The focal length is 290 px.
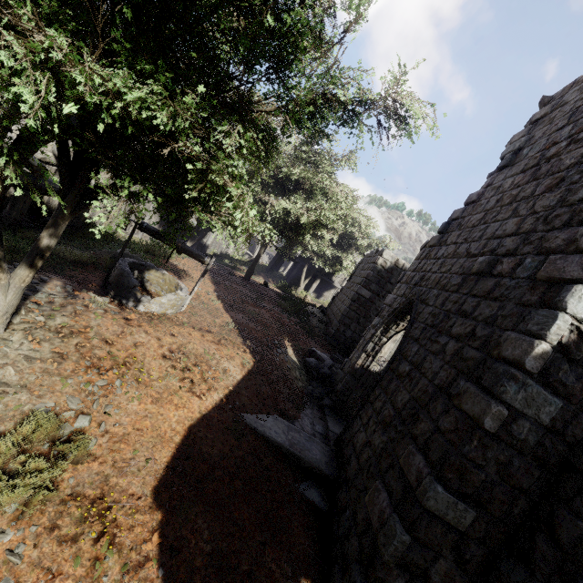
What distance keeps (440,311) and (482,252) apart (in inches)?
54.3

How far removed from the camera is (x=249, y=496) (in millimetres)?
4590

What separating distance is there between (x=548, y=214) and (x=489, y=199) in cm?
245

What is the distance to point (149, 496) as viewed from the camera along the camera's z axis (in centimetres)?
382

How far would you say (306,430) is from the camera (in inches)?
272

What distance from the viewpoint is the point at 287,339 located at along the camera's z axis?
36.8 ft

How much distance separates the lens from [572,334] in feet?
11.1

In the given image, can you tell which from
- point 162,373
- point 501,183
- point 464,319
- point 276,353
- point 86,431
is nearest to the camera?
point 86,431

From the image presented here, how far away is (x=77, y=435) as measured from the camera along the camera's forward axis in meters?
4.00

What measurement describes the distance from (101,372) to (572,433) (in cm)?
659

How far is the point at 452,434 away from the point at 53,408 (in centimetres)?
543

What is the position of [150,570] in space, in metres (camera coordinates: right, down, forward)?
(-1.55, 3.08, 3.22)

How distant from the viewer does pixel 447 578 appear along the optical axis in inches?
146

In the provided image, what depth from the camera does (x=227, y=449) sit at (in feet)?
16.6

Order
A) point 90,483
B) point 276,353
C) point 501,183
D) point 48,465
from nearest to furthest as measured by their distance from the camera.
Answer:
point 48,465 → point 90,483 → point 501,183 → point 276,353

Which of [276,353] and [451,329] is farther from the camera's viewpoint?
[276,353]

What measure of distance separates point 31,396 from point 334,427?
632 centimetres

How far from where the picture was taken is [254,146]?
12.8ft

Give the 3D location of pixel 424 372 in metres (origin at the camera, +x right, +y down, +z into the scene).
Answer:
(2.38, 1.45, 5.23)

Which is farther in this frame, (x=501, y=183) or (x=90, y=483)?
(x=501, y=183)

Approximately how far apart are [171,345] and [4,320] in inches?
105

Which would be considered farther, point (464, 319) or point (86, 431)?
point (464, 319)

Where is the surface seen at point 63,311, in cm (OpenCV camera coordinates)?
(-425, 36, 543)
